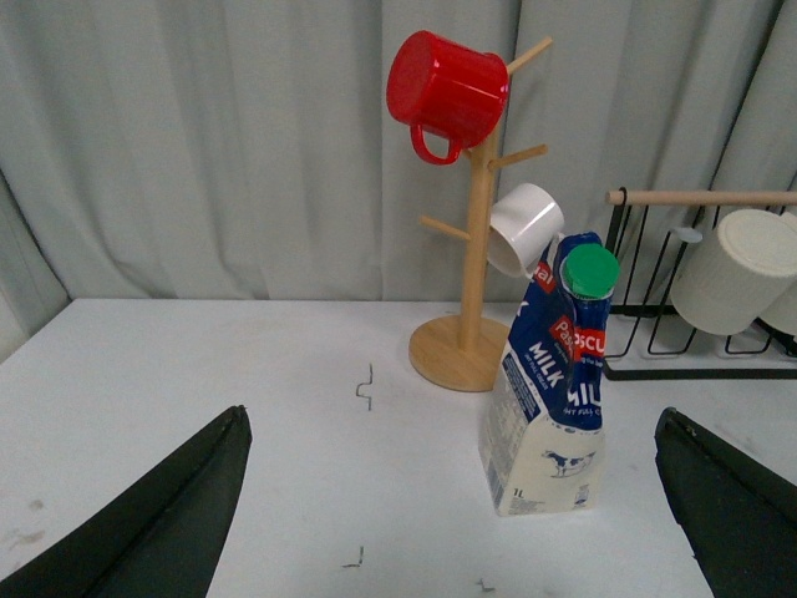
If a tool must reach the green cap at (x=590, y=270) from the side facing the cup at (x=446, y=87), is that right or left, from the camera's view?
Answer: left
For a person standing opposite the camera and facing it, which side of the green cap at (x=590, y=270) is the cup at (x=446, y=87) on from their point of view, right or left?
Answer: right
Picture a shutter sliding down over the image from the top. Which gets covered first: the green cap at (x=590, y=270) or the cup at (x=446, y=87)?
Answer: the cup
